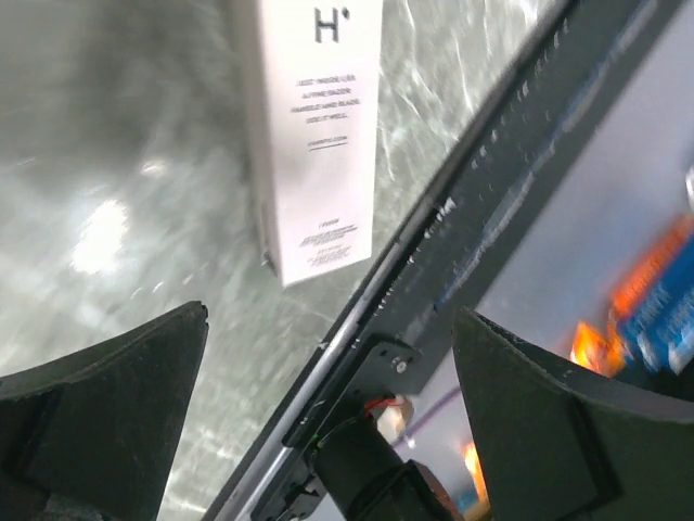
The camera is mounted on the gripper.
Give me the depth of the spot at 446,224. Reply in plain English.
0.32 m.
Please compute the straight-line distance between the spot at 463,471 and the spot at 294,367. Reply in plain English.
About 0.42 m apart.
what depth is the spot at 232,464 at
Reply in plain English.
Roughly 0.32 m.
